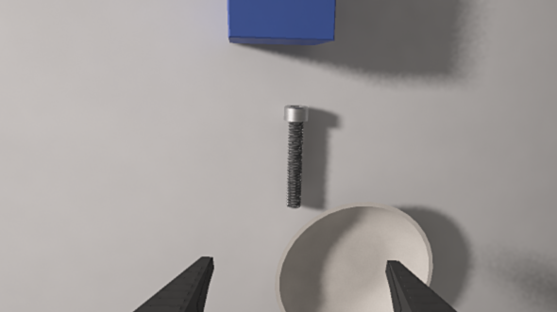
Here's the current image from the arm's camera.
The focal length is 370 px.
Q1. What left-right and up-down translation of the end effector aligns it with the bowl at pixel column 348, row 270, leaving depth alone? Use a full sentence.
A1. To point right at the bowl at pixel column 348, row 270, I need to shift 3.4 centimeters right and 9.3 centimeters down.

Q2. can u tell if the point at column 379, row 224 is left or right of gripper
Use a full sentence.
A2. To line up with the point at column 379, row 224, the gripper must shift right.

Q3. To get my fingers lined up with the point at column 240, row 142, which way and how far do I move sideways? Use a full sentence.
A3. The lateral offset of the point at column 240, row 142 from the gripper fingertips is 4.0 centimeters left.

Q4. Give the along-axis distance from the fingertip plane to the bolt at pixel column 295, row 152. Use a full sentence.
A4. Measured along the approach axis, the fingertips are short of the bolt at pixel column 295, row 152 by 9.9 centimeters.

